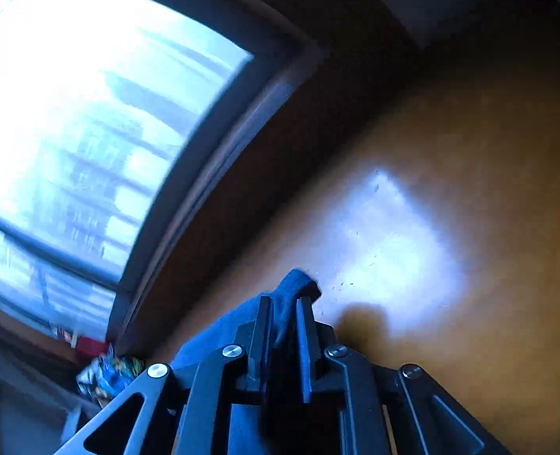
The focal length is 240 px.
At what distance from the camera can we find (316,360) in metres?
0.065

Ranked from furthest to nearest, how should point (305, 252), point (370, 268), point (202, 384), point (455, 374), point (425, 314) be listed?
point (305, 252) > point (370, 268) > point (425, 314) > point (455, 374) > point (202, 384)

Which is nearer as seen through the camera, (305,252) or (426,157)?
(426,157)

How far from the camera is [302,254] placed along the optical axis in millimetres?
215

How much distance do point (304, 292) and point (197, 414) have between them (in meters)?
0.095

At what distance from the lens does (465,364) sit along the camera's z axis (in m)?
0.078

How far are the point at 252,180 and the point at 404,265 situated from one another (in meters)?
0.195

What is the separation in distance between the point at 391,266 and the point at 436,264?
1.22 inches

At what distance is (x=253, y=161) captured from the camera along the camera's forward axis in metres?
0.263

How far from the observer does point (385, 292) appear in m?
0.137

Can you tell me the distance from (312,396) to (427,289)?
97mm

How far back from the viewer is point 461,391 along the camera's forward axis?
0.073 meters

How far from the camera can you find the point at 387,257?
146 mm

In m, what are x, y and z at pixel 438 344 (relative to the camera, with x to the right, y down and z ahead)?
(0.084, 0.060, 0.095)

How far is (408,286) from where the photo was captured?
4.97 inches

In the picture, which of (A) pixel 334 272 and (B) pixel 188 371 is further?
(A) pixel 334 272

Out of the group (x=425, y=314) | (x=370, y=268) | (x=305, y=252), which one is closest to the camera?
(x=425, y=314)

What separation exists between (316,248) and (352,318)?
0.072 meters

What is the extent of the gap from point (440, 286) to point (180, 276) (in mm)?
353

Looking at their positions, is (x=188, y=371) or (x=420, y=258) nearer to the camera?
(x=188, y=371)

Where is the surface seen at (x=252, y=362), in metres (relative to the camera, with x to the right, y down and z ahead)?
(-0.009, 0.043, 0.068)

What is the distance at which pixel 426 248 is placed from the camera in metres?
0.126

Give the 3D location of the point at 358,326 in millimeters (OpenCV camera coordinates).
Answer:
(51, 63, 141)
